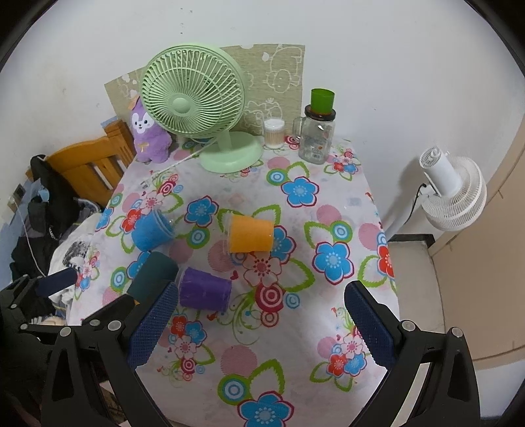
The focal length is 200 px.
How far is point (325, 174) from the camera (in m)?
0.468
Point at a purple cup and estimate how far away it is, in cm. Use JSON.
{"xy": [205, 292], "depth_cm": 27.2}
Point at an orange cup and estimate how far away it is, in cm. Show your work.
Pixel: (251, 236)
Edge pixels: (227, 233), (273, 236)
Span in the image = sqrt((273 - 227)**2 + (236 - 233)**2) = 46 px
Actual span ~ 7.5 cm
Depth = focal length * actual span / span in the image = 200 * 7.5 / 46 = 32.6 cm
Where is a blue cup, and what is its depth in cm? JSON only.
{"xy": [151, 232], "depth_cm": 33.9}
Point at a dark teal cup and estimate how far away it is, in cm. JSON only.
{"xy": [154, 274], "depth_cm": 29.7}
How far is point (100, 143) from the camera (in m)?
0.512
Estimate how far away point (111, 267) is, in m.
0.359
